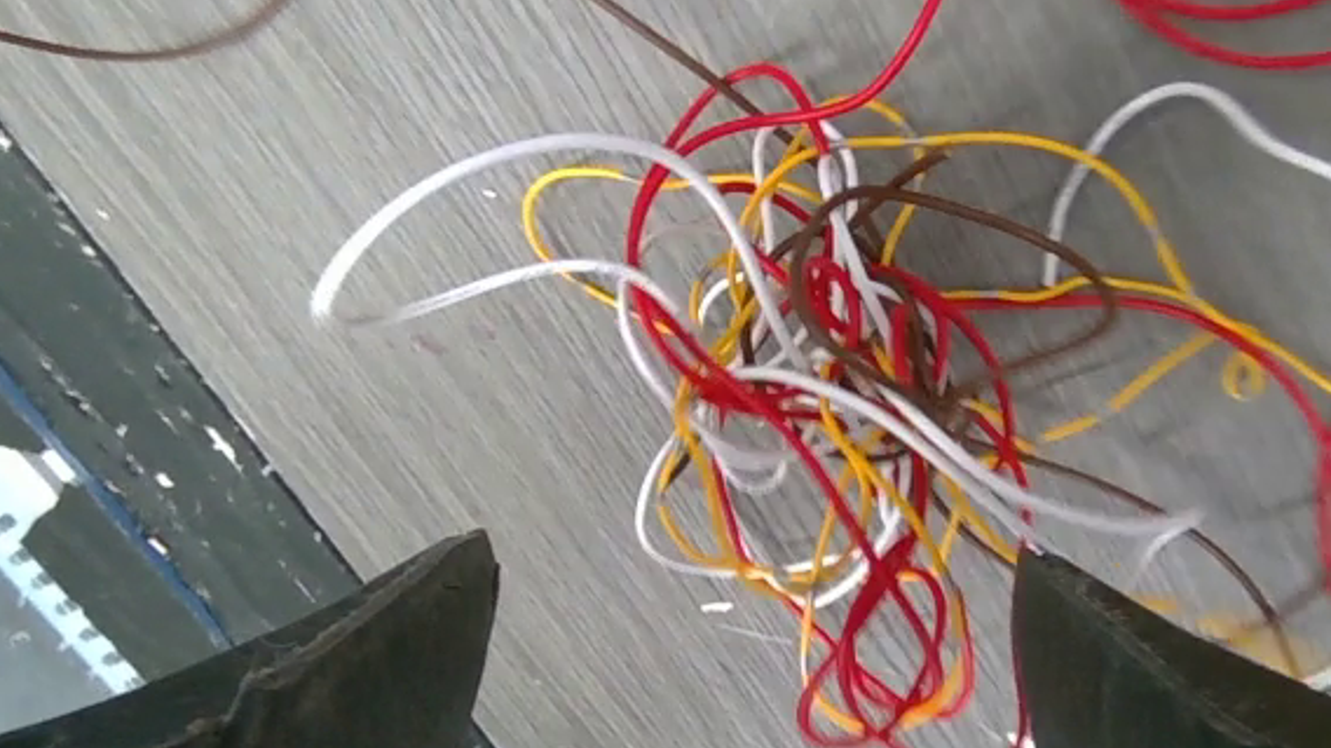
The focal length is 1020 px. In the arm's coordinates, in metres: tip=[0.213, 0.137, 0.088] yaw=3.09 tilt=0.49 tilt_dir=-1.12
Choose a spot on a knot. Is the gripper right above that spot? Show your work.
Knot: pixel (872, 427)
Going straight down, the gripper lands at: (828, 412)
Gap right in the picture ≈ 0.008 m
Gap up in the picture ≈ -0.004 m
Picture right, in the arm's axes = (cos(yaw), sin(yaw)) = (cos(3.09), sin(3.09)) = (-0.999, 0.052)
Picture up, in the arm's axes = (-sin(yaw), cos(yaw)) = (-0.052, -0.999)
Move = gap right · picture right + gap up · picture up = 0.008 · (-0.999, 0.052) + (-0.004) · (-0.052, -0.999) = (-0.008, 0.004) m
Goal = tip + move = (0.213, 0.137) + (-0.008, 0.004) = (0.205, 0.141) m
Distance to move = √((-0.008)² + 0.004²) = 0.009 m
Lined up (within 0.02 m)? 0.009 < 0.02, so yes
